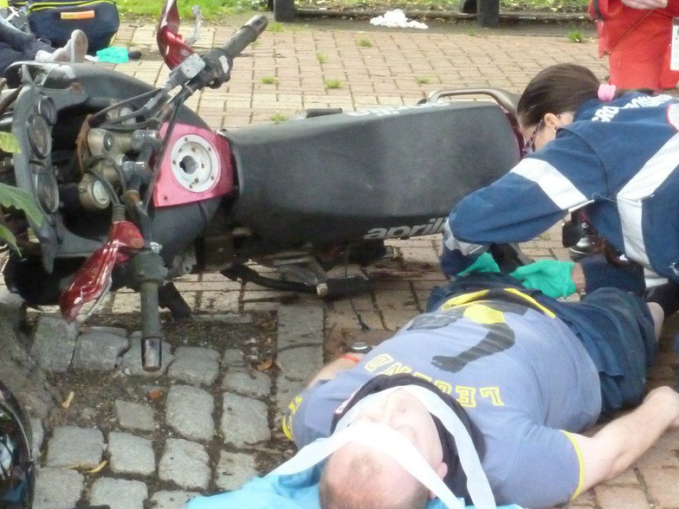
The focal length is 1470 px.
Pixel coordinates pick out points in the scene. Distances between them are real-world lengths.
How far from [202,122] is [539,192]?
1.07m

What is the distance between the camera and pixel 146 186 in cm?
419

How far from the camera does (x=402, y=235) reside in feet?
15.8

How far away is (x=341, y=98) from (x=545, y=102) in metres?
3.93

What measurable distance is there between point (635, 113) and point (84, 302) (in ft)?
5.35

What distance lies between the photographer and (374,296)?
208 inches

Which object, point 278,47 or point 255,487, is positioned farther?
point 278,47

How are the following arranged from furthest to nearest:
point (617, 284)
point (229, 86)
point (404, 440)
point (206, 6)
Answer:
1. point (206, 6)
2. point (229, 86)
3. point (617, 284)
4. point (404, 440)

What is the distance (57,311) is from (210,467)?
0.97 meters

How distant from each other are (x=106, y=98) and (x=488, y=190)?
1.15 metres

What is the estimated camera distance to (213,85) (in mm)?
4366

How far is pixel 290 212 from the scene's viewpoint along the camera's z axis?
178 inches

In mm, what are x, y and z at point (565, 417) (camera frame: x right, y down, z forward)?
(607, 439, 3949)

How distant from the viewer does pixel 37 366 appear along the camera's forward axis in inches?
171

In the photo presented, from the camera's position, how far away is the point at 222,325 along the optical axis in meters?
4.98

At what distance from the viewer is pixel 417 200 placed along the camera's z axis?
15.5ft

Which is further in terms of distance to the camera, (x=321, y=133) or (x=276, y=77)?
(x=276, y=77)

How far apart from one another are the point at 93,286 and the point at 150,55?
6027mm

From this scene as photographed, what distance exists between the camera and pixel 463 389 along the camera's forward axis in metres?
3.64

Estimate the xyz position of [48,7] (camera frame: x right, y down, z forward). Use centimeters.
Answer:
(-182, -155, 939)

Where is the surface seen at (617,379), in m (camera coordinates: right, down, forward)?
(0.80, 0.36, 4.24)

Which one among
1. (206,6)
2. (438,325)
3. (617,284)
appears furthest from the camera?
(206,6)
